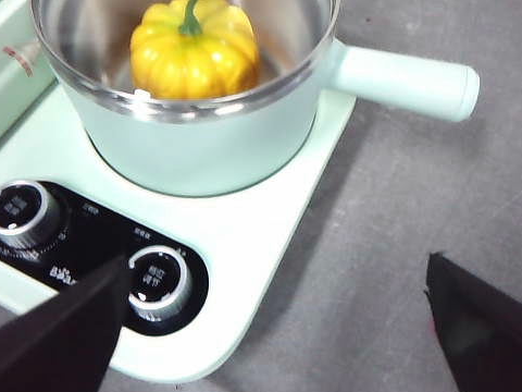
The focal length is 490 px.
Query: Which way, and how far, should the hand shift sideways to be centered on the yellow-orange pumpkin located at (193,47)? Answer in a sentence.
Result: That's 5.0 cm to the left.
Query: Forward gap along the gripper's axis between gripper tips and the yellow-orange pumpkin located at (193,47)? Tell me briefly.
Result: 18.5 cm along the approach axis.
